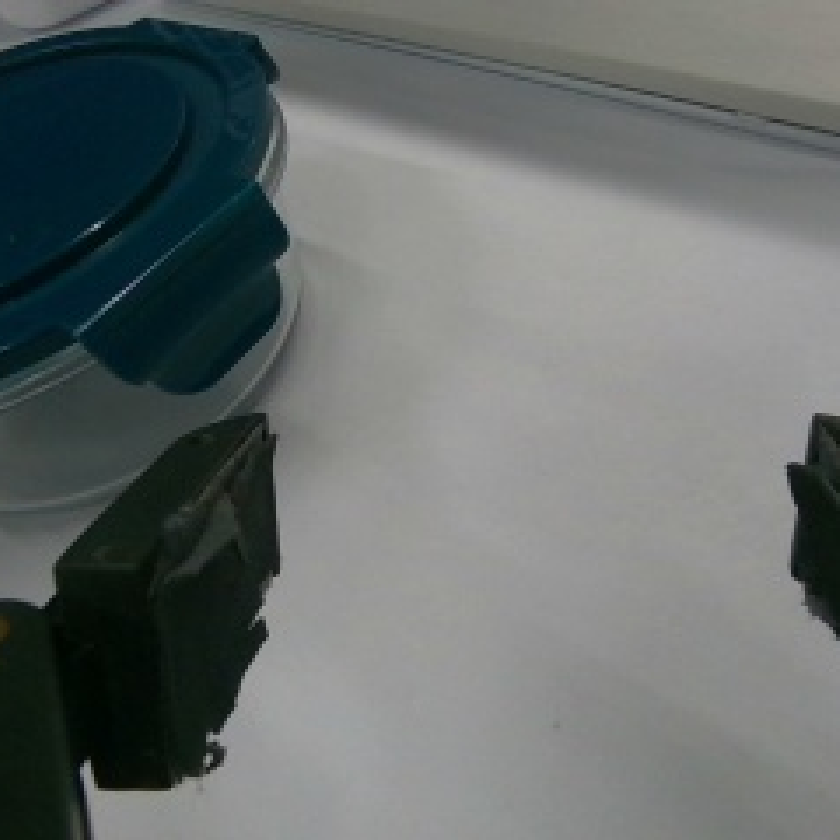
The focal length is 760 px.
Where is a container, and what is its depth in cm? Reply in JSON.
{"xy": [15, 288], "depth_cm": 15.3}
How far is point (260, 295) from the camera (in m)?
0.173
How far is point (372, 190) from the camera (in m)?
0.269
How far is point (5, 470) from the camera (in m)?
0.208
